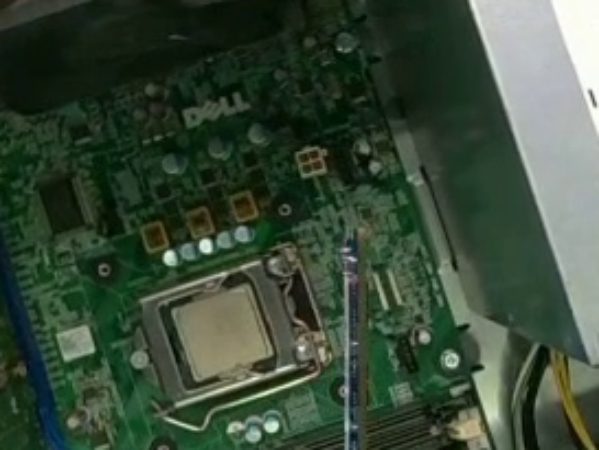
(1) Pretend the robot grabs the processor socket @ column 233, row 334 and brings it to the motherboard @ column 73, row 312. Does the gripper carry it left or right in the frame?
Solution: Left.
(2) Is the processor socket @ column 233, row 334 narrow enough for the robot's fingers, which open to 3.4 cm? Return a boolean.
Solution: False
